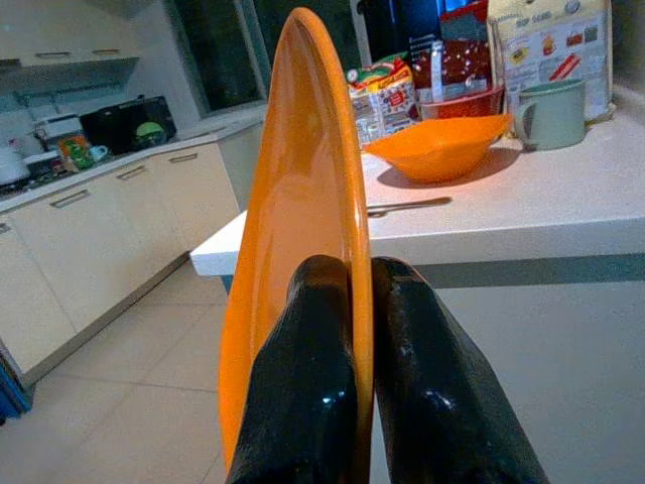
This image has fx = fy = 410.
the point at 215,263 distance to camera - 51.3 cm
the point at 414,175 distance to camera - 54.6 cm
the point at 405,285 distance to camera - 7.6 cm
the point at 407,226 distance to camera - 43.5 cm
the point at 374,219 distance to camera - 48.0 cm
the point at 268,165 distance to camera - 20.7 cm
